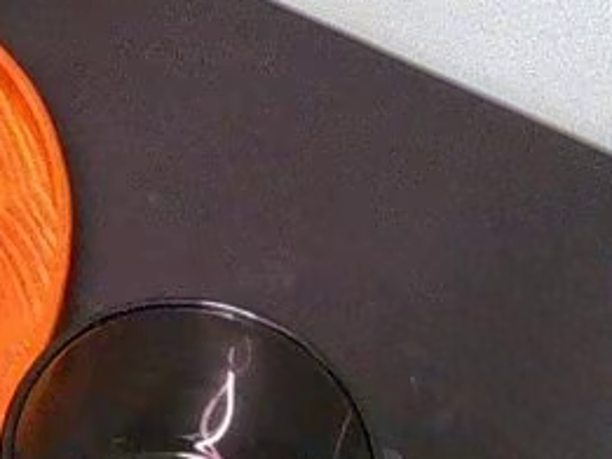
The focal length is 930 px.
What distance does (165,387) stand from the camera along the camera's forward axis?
0.193m

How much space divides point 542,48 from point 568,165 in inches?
1.84

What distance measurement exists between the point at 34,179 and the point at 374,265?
0.385 ft

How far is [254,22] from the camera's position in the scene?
401 millimetres

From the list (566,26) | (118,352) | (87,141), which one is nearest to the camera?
(118,352)

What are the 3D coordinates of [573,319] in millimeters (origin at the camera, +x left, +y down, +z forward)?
(-82, 28, 306)

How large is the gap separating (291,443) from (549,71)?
23.0cm

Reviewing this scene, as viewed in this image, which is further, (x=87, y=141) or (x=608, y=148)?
(x=608, y=148)

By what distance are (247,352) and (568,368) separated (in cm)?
13.7

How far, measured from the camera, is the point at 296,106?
14.27 inches

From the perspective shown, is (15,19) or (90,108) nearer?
(90,108)

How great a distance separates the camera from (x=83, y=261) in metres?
0.289

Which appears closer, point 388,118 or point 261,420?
point 261,420

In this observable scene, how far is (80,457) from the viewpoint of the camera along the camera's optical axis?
0.190 m

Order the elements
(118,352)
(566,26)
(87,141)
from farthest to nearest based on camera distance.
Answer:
(566,26) > (87,141) > (118,352)

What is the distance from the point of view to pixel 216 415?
19.7 centimetres

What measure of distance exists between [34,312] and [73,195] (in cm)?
5.7

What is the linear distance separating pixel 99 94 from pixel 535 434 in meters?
0.196

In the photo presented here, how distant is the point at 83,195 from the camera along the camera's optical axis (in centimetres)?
31.0

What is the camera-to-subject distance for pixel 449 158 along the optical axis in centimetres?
35.3

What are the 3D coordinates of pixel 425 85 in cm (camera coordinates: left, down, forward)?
(-4.7, -5.8, 38.4)

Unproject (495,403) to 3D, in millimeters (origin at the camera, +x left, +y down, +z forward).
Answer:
(-53, 50, 277)

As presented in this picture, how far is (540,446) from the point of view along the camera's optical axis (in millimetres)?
270
